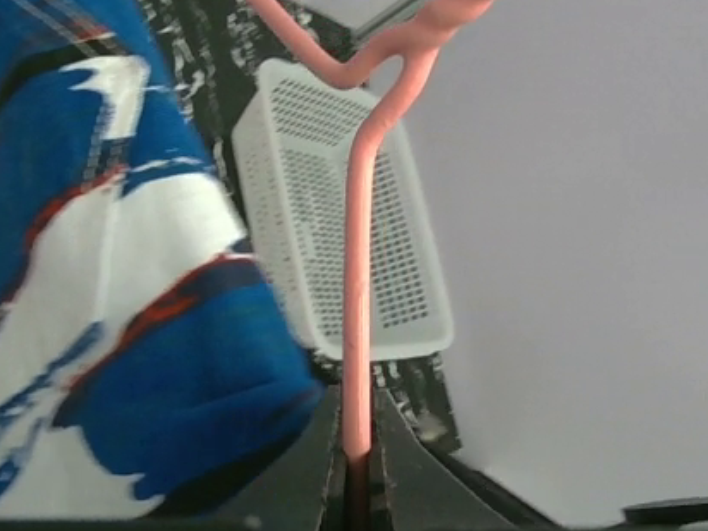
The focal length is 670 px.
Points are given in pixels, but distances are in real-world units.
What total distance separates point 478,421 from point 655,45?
572mm

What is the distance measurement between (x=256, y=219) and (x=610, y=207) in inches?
18.40

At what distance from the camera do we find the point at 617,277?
2.880ft

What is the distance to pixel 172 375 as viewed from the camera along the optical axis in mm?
145

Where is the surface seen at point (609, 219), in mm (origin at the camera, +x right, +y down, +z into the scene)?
(340, -61, 887)

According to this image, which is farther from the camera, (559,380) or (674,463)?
(559,380)

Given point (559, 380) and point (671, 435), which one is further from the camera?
point (559, 380)

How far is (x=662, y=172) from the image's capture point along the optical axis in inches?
33.37

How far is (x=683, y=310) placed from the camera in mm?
826

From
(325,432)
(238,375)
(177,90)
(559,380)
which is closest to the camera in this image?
(325,432)

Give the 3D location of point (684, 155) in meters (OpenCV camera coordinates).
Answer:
(0.414, -0.138, 0.832)

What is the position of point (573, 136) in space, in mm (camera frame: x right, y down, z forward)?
(301, -177, 922)

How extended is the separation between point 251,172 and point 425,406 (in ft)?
1.36

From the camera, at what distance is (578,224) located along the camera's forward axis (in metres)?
0.91

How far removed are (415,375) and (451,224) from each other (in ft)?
0.80

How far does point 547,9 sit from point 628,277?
1.293ft

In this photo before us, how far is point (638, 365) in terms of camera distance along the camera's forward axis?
85.6cm

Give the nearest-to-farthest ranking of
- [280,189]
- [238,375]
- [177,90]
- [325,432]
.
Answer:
[325,432] → [238,375] → [280,189] → [177,90]

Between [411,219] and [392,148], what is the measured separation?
0.10m

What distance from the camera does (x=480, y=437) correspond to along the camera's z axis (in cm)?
99.6

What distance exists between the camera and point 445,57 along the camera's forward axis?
1054 millimetres

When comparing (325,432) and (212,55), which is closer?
(325,432)

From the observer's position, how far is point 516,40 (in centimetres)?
98.1
